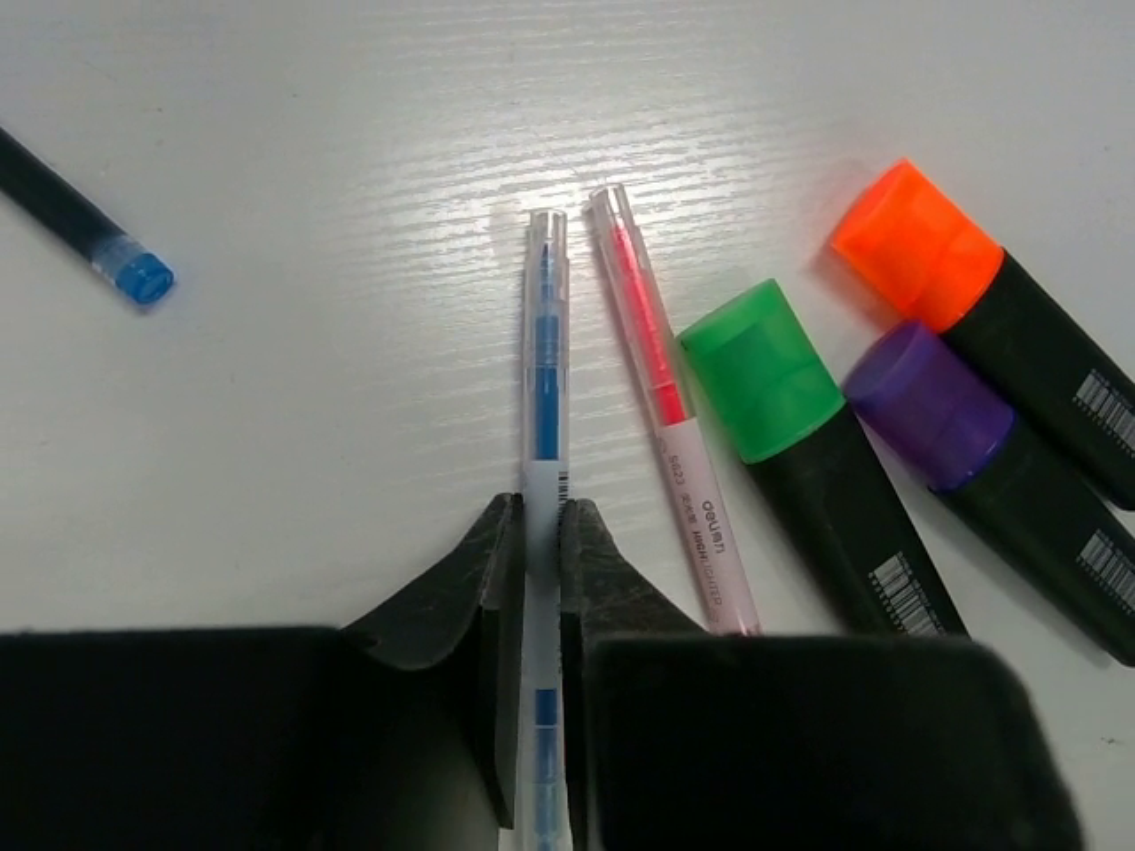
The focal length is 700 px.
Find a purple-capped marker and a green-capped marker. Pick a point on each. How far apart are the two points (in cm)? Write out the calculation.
Purple-capped marker: at (967, 452), depth ≈ 15.3 cm
Green-capped marker: at (802, 452), depth ≈ 14.8 cm
Difference across the image ≈ 3.9 cm
Depth difference = 15.3 - 14.8 = 0.5 cm
Straight-line distance = √(difference across the image² + depth difference²) = √(3.9² + 0.5²) = 3.9 cm
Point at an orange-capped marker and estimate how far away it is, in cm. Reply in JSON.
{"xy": [985, 311], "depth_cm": 15.4}
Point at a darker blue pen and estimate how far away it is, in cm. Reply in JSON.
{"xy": [80, 227], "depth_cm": 13.3}
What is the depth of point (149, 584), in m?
0.138
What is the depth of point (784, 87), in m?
0.162
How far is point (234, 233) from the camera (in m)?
0.141
